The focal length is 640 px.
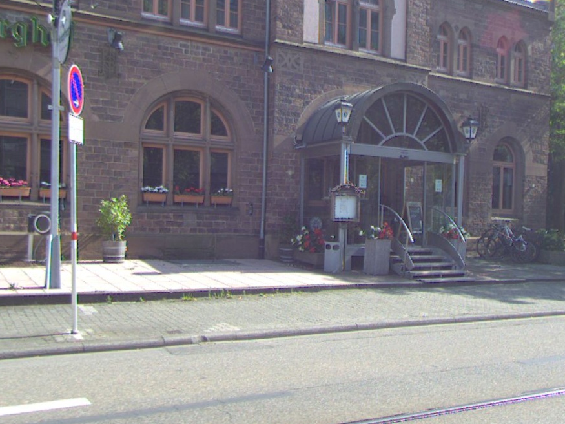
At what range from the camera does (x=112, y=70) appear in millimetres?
14264

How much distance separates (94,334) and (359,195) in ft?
27.9

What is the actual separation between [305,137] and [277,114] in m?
0.97

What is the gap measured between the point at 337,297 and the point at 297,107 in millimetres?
6321

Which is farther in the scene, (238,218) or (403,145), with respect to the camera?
(403,145)

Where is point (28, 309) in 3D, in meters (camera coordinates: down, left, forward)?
(1.37, 3.71, 9.25)

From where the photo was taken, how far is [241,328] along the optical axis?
8.72 metres

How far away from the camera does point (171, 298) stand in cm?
1072

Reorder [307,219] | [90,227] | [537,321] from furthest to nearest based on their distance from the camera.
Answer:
1. [307,219]
2. [90,227]
3. [537,321]

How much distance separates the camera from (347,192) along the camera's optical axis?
564 inches

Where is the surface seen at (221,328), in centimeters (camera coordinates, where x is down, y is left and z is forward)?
(152, 84, 868)

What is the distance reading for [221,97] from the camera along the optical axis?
1562cm

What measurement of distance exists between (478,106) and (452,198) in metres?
5.26

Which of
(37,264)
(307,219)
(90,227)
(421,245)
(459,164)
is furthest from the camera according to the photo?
(459,164)

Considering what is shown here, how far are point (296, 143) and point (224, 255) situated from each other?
3181 mm

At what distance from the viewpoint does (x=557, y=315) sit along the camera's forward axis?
36.8ft

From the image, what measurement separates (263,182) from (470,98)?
7.95m

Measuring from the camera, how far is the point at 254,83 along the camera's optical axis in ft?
52.7

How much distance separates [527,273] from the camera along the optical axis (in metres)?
15.5

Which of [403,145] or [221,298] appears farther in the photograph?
[403,145]

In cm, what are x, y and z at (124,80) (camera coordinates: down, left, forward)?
(-286, 357, 1443)

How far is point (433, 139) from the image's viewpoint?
16495 mm
